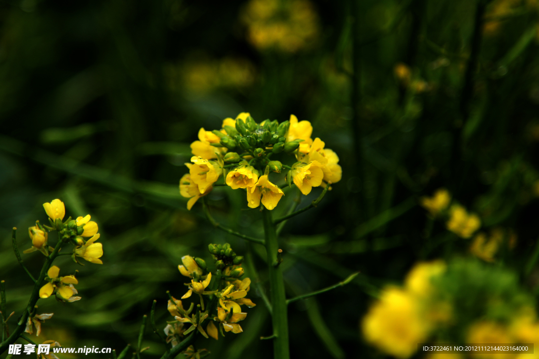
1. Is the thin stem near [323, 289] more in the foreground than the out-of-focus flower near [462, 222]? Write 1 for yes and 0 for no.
1
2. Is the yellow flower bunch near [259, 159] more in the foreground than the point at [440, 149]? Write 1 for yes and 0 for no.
1
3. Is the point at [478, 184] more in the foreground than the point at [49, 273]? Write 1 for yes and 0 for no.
0
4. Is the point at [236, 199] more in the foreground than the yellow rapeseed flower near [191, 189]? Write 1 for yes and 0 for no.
0
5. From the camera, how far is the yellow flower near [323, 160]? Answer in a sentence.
The camera depth at the yellow flower near [323, 160] is 0.185 m.
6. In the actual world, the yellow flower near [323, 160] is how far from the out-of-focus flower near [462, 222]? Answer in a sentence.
The Euclidean distance from the yellow flower near [323, 160] to the out-of-focus flower near [462, 222] measures 0.131 m.
